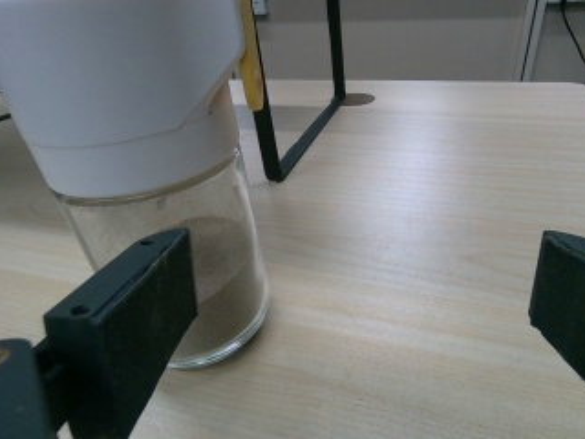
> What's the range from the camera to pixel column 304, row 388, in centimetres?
13.4 centimetres, roughly.
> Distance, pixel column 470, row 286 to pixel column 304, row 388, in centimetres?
It's about 8.3 centimetres.
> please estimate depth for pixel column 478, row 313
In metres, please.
0.152 metres from the camera.
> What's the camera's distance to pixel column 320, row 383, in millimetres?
Around 135 millimetres.
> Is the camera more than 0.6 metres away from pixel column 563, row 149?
no
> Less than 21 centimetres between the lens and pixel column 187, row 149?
yes
